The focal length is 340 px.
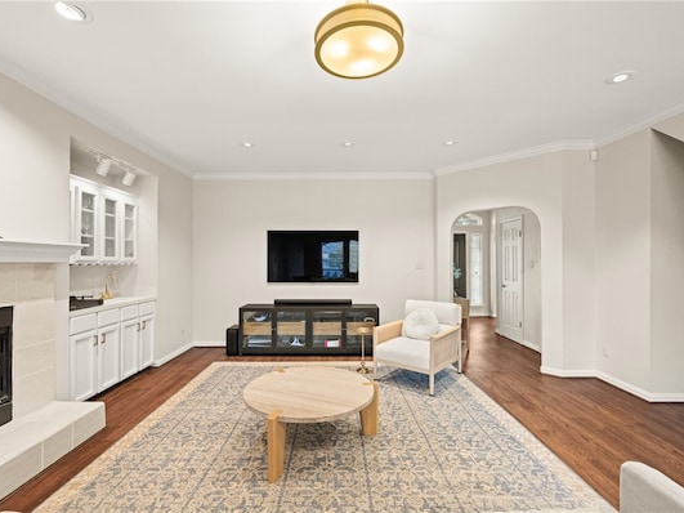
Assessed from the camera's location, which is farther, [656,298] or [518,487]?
[656,298]

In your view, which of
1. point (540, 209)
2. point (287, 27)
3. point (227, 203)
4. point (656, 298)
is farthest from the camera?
point (227, 203)

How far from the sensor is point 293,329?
4.99m

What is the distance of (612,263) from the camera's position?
3816 millimetres

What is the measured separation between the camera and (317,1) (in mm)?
1841

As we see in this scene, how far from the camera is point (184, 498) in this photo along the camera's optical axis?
6.40 ft

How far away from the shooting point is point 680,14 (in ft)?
6.47

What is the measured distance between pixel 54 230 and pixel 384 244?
4040 mm

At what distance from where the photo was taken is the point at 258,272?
5405mm

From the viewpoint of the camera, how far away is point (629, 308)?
3629 mm

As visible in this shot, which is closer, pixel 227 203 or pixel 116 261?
pixel 116 261

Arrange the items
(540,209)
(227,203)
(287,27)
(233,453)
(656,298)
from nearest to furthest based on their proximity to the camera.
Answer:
(287,27), (233,453), (656,298), (540,209), (227,203)

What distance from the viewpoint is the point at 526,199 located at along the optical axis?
4.33 meters

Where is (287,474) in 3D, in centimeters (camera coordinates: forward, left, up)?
(217, 35, -138)

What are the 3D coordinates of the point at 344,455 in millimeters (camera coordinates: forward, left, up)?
(2376, -14, -1377)

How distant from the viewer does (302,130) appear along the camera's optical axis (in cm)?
362

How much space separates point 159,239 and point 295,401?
10.3 ft

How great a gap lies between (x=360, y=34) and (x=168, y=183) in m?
3.92

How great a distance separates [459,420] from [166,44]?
3540 millimetres

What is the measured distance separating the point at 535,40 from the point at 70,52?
9.90 feet

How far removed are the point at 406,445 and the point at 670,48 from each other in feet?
10.6

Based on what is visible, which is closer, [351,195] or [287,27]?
[287,27]

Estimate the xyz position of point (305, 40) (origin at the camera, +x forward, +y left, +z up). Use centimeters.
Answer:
(215, 23, 135)
